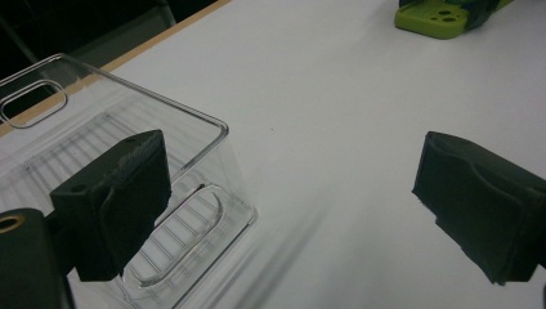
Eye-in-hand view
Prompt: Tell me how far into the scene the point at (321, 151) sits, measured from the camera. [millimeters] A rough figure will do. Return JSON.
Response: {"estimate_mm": 213}

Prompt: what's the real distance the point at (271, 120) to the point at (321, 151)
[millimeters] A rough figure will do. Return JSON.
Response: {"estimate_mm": 62}

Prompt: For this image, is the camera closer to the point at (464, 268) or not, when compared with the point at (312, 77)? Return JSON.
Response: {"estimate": true}

